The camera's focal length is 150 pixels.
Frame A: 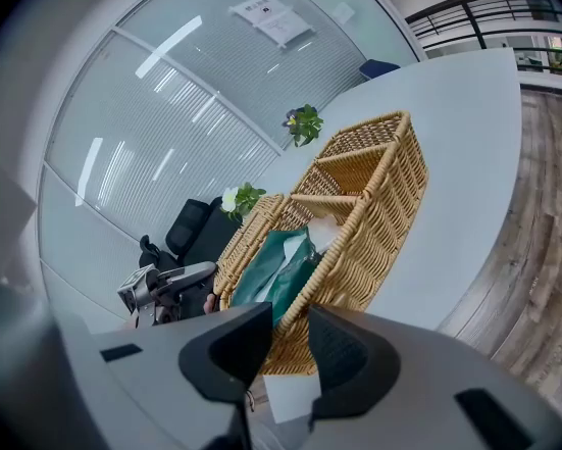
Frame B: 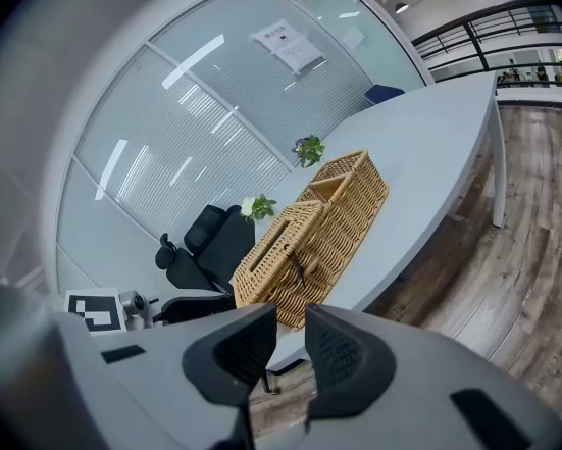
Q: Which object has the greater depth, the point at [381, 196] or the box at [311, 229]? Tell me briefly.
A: Farther: the point at [381, 196]
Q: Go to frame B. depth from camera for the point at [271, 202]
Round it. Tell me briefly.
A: 0.51 m from the camera.
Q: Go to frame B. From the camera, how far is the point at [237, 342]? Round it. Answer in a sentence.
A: It's 0.06 m away.
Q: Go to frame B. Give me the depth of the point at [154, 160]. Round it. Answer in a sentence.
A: It's about 0.89 m away.
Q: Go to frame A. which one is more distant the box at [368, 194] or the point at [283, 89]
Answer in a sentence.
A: It would be the point at [283, 89].
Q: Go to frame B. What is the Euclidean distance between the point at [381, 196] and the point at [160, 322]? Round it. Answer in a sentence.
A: They're about 0.37 m apart.
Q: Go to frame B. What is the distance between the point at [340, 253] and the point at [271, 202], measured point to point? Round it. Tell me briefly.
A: Around 0.34 m.
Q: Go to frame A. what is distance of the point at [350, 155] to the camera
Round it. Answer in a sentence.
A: It's about 0.16 m away.
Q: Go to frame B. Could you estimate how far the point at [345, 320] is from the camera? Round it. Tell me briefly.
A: Approximately 0.07 m.
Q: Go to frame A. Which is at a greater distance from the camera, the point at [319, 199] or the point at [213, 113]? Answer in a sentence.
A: The point at [213, 113] lies farther out.
